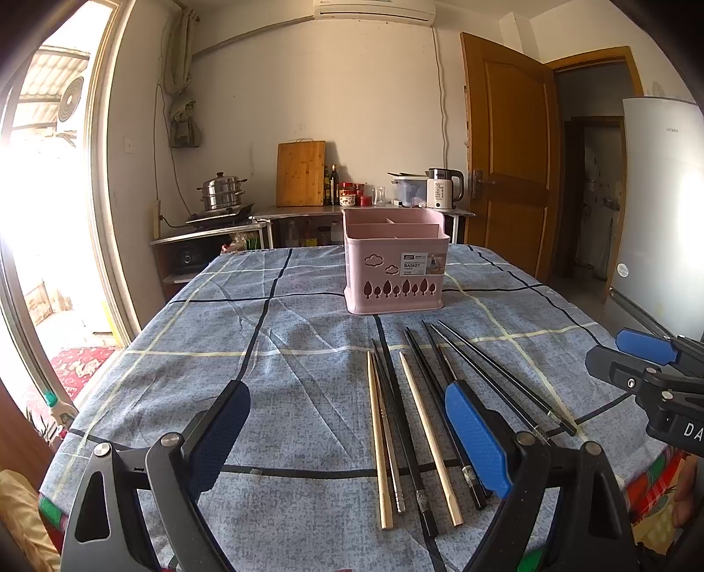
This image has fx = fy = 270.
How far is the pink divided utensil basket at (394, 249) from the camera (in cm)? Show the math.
Real size: about 14.4 cm
Edges: (345, 261), (446, 259)
Size in pixels = sqrt((446 - 345)^2 + (261 - 259)^2) = 101 px
Distance = focal length * real size / size in pixels = 270 * 14.4 / 101 = 38.5 cm
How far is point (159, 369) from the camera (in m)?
0.268
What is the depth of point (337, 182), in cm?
160.8
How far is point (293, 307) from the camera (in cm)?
40.6
